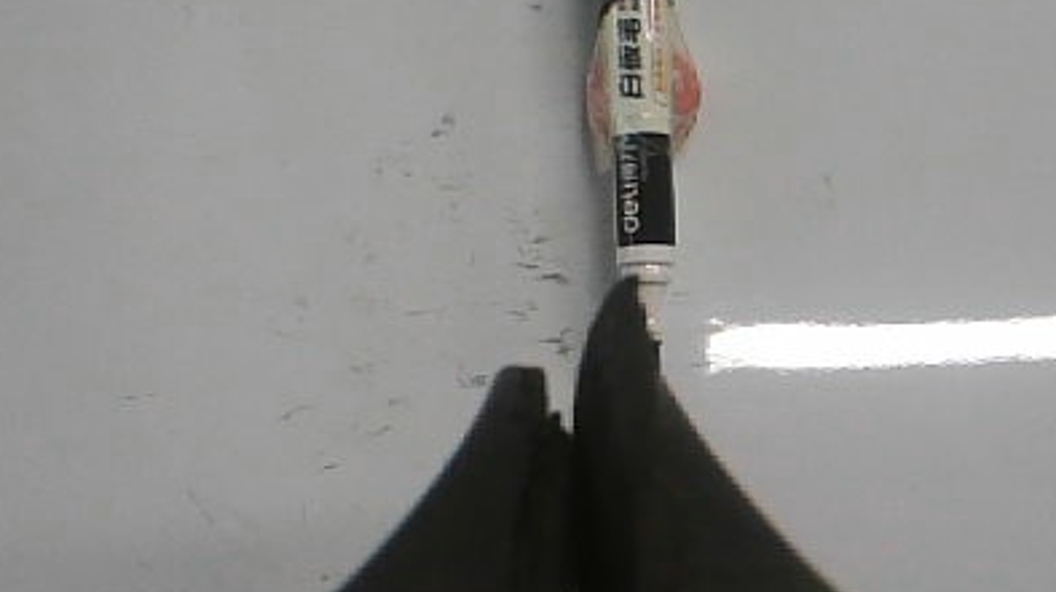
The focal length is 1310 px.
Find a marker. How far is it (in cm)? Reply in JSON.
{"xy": [644, 87], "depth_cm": 32.0}
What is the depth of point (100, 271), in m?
0.340
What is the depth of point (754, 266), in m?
0.336
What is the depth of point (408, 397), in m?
0.332
